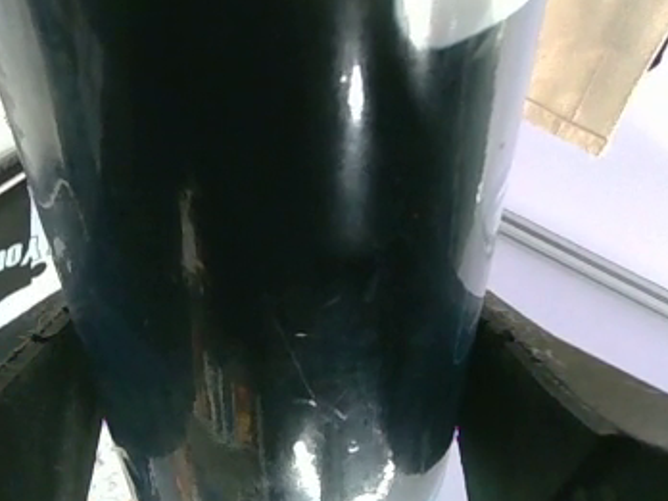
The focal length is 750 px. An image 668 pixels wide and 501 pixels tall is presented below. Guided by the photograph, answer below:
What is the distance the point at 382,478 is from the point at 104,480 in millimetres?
695

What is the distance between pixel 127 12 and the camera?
6.2 cm

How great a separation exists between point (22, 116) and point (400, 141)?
4.1 cm

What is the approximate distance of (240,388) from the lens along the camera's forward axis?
9.6 centimetres

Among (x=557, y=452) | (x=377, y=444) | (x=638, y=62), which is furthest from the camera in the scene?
(x=638, y=62)

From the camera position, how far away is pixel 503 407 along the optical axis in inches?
4.27

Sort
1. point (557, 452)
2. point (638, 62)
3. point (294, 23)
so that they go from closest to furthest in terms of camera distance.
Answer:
1. point (294, 23)
2. point (557, 452)
3. point (638, 62)

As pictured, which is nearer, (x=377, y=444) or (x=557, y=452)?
(x=557, y=452)

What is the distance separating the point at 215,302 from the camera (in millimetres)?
85

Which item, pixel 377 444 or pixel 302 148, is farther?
pixel 377 444

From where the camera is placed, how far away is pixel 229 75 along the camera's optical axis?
6.6 centimetres

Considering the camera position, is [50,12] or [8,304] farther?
[8,304]

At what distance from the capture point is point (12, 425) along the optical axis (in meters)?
0.090

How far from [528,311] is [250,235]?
3.327ft

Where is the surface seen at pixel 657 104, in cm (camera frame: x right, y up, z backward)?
(32.5, 14.7, -76.1)

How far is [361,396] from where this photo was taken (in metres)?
0.101

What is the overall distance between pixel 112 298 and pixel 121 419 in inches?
1.13

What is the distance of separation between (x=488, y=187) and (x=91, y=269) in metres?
0.049

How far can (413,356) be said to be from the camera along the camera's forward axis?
0.331 feet

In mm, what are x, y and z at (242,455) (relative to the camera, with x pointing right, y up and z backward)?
(-13, -28, -106)

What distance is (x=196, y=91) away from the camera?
6.7cm

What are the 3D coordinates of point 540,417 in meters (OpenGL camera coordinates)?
(0.025, -0.020, -0.093)

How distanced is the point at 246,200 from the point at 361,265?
0.017 metres
